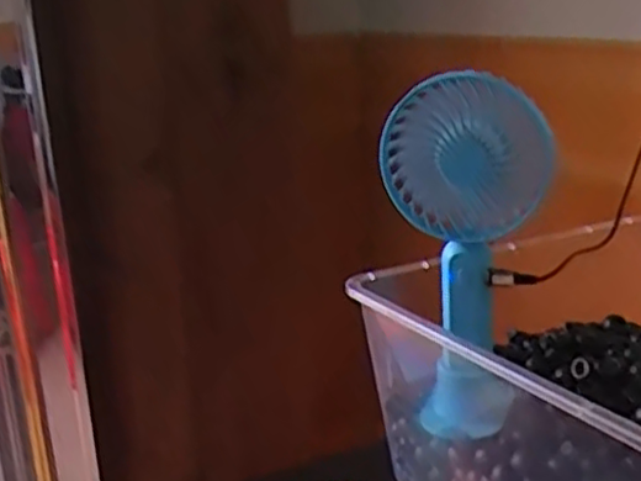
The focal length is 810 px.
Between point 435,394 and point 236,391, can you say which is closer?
point 435,394

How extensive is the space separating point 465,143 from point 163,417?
1.374 m

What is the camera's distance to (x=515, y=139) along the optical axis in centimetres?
48.1

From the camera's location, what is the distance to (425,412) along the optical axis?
1.761ft

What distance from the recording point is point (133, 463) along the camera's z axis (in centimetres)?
176.0

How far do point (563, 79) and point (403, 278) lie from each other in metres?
0.754

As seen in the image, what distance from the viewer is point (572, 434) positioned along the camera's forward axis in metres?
0.481

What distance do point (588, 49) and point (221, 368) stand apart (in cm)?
91.4

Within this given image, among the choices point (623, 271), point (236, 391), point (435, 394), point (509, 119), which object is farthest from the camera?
point (236, 391)

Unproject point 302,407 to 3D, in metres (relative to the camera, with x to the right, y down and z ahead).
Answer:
(-0.038, 0.356, 1.732)

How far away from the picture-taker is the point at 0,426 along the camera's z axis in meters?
1.241

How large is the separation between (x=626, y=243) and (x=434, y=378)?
224 millimetres

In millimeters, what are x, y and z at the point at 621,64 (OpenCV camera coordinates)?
(417, -243, 1120)

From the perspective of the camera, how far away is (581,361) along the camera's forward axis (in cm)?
54.0

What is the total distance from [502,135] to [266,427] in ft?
4.285

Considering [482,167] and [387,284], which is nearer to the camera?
[482,167]

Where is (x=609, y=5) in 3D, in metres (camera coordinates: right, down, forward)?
(0.623, -0.506, 1.744)

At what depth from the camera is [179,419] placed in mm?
1743

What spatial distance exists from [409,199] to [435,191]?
1.7 centimetres

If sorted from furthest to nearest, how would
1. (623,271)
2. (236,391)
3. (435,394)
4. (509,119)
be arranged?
1. (236,391)
2. (623,271)
3. (435,394)
4. (509,119)

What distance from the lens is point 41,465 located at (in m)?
1.294

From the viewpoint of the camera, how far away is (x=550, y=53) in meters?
1.200

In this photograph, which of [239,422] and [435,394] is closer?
[435,394]
